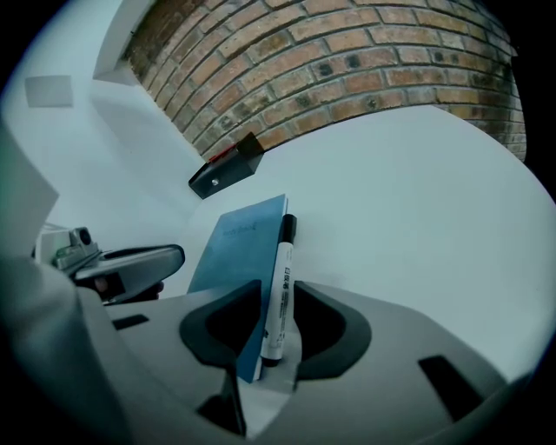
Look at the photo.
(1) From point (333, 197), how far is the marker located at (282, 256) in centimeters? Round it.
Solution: The distance is about 9 centimeters.
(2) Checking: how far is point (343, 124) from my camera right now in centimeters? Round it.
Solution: Estimated at 28 centimeters.
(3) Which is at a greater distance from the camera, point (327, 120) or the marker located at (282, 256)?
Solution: Point (327, 120) is the farther one.
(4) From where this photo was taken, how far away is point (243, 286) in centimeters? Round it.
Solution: It's roughly 10 centimeters from the lens.
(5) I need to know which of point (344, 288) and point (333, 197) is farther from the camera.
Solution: Point (333, 197) is further.
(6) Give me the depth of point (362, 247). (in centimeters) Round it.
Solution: 10 centimeters.
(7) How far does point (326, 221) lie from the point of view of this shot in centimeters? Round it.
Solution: Maybe 14 centimeters.
